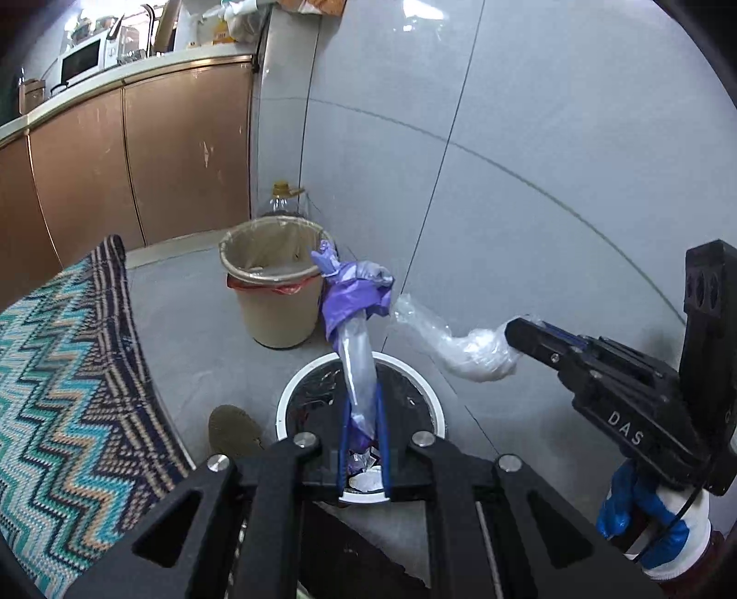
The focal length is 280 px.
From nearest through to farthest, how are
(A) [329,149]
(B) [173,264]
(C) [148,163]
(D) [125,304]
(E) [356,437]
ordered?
(E) [356,437], (D) [125,304], (A) [329,149], (C) [148,163], (B) [173,264]

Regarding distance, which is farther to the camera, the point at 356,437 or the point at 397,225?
the point at 397,225

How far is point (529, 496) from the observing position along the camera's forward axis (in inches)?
2.12

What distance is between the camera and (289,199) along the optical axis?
29.85 inches

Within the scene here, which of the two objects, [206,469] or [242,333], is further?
[242,333]

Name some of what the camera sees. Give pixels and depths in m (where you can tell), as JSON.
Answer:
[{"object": "beige bin", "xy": [271, 295], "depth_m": 0.587}, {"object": "purple knot", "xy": [351, 308], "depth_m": 0.118}, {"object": "zigzag rug", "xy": [60, 391]}, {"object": "tiled wall", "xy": [529, 161], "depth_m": 0.213}]

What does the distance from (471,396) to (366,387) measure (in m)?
0.321

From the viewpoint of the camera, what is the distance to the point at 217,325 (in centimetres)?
77.9

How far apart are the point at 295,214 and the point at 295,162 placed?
175mm

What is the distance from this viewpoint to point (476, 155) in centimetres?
26.9

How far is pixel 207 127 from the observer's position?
2.250 ft

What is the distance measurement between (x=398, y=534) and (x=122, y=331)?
598mm

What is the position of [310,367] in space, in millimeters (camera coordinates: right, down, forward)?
(-84, 90, 433)

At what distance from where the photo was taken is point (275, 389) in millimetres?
674

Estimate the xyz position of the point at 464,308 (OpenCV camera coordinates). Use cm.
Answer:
(13.0, -0.3, 35.2)

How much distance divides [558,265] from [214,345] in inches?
31.88

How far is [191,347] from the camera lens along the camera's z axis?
2.319ft

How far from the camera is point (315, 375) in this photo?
439 mm
